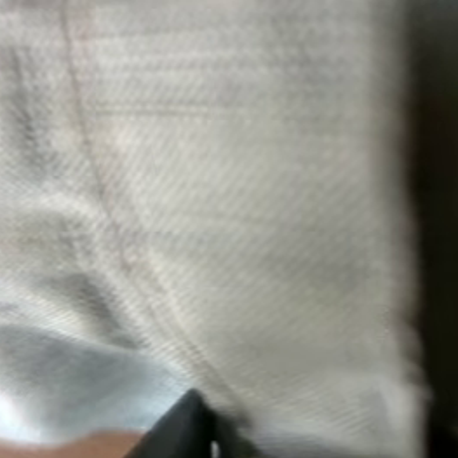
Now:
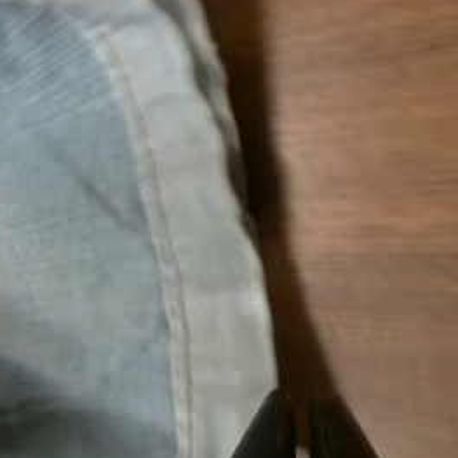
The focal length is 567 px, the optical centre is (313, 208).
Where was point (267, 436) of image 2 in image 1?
on the gripper
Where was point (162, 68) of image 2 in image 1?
out of view
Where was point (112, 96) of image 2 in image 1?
out of view
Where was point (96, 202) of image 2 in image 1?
out of view
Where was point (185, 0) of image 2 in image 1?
out of view
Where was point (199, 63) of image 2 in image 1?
out of view
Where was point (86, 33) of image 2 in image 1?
out of view
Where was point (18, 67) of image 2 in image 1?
out of view
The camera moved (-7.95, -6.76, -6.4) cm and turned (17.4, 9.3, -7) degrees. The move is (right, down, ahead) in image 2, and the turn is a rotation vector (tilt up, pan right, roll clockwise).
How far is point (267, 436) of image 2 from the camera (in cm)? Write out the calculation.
Match in image 1: it moves with the camera, so can't triangulate
Estimated depth ≈ 7.4 cm
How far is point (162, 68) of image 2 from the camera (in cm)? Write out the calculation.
Match in image 1: out of view, so can't triangulate
Estimated depth ≈ 17.9 cm
